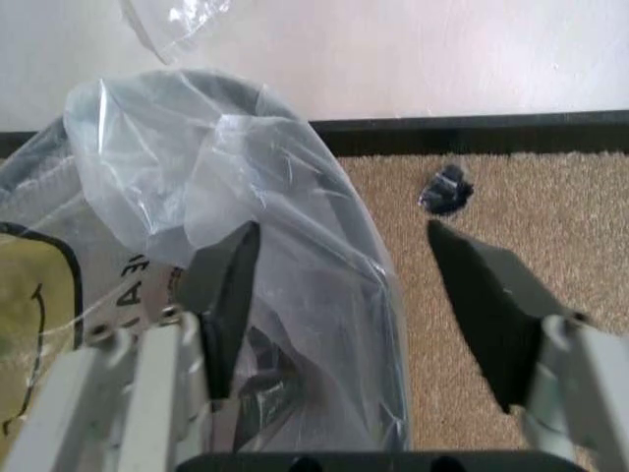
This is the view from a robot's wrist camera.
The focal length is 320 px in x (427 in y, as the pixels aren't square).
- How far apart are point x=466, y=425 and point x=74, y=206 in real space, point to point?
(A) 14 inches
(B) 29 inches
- A
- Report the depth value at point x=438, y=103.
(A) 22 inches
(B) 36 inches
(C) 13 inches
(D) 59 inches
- C
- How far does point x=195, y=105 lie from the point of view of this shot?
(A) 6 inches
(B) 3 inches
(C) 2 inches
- A
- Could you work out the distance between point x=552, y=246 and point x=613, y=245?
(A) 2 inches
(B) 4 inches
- A
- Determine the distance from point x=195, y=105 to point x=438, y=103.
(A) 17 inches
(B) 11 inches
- B
